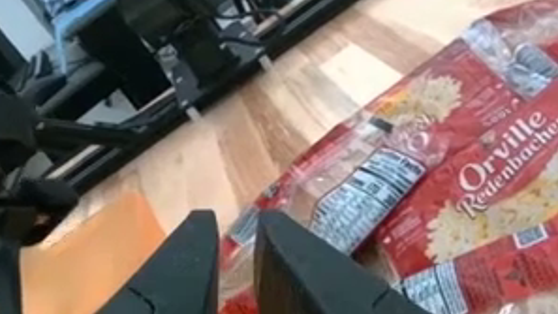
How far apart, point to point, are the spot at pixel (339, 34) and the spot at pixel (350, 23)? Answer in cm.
approximately 2.3 cm
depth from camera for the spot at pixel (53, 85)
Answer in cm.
approximately 130.3 cm
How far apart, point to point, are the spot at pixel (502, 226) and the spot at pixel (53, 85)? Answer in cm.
approximately 117.1 cm
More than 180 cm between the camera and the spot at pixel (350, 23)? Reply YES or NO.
NO
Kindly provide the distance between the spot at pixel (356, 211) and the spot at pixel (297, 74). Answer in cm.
approximately 44.3 cm
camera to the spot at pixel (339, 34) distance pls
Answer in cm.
approximately 83.0 cm
